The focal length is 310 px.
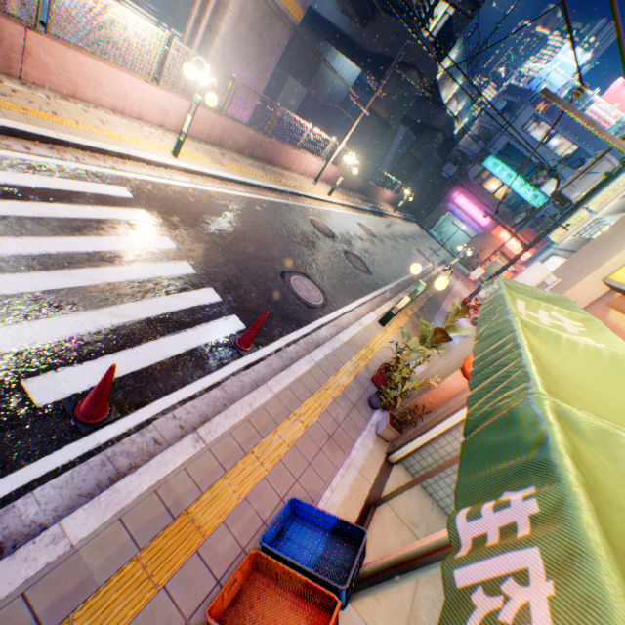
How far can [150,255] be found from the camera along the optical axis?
5.62m

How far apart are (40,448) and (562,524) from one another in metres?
3.88

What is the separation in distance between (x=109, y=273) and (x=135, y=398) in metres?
2.17

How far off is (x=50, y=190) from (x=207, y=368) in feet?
13.4

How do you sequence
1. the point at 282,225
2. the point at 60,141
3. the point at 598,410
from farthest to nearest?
the point at 282,225
the point at 60,141
the point at 598,410

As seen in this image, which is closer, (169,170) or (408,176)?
(169,170)

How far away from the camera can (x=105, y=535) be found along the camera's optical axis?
2605 millimetres

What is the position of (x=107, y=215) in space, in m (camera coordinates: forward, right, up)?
(5.68, -3.72, 1.77)

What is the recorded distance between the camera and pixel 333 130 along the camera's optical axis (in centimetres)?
3912

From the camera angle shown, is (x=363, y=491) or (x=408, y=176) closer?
(x=363, y=491)

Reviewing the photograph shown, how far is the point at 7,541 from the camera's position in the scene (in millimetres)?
2400

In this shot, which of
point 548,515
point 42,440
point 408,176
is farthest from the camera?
point 408,176

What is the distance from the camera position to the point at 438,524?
4.98 meters

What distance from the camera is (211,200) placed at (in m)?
8.62

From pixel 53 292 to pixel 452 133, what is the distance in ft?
142

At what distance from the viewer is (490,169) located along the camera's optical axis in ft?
111

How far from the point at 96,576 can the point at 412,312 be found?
10.9 m

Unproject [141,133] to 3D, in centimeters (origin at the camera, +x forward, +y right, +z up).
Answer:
(840, -461, 482)

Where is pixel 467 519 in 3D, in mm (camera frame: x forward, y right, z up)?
(834, 413, -551)

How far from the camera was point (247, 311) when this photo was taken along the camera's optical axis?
244 inches

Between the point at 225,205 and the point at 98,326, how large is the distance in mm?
5842

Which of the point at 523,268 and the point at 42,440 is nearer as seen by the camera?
the point at 42,440

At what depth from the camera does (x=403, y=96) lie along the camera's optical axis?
21016 mm
